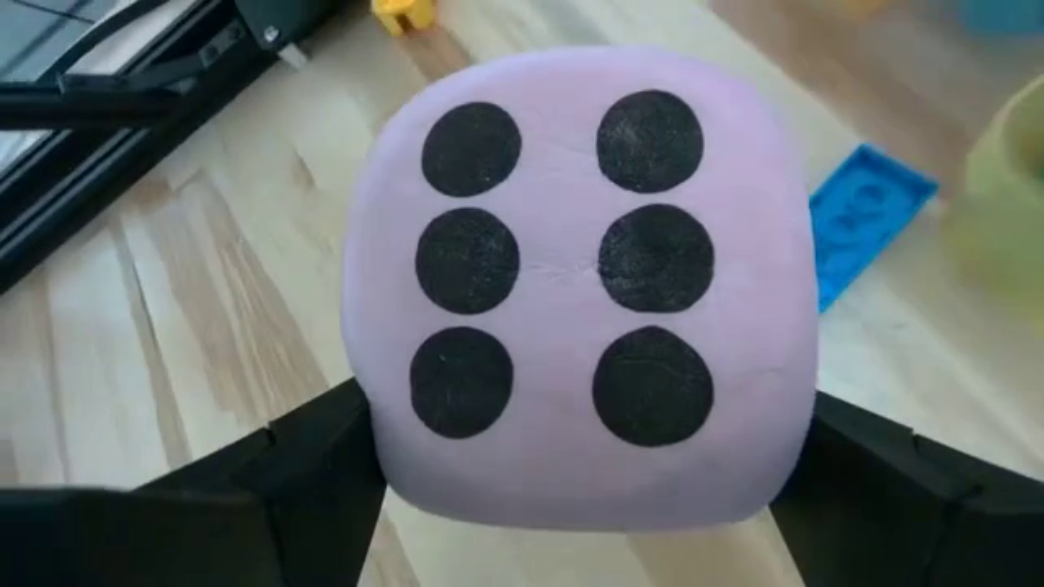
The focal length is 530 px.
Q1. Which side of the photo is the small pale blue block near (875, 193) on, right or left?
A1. right

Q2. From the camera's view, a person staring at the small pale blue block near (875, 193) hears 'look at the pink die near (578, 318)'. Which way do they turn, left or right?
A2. left

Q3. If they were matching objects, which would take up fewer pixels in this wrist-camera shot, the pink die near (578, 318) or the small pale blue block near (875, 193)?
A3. the small pale blue block

